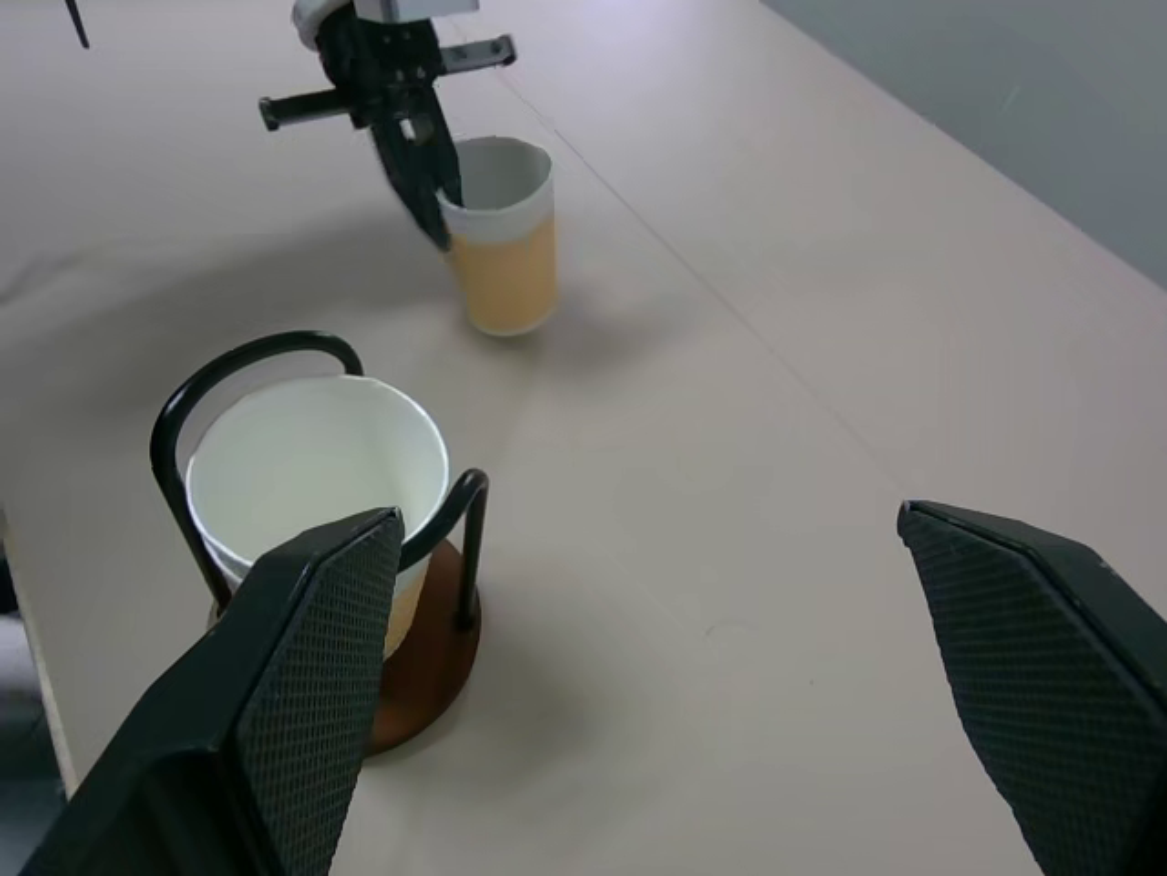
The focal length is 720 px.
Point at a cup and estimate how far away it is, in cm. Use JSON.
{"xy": [500, 227], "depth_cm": 34.7}
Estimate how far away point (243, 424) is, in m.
0.22
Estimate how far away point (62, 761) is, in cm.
25.8
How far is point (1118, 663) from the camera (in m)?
0.06
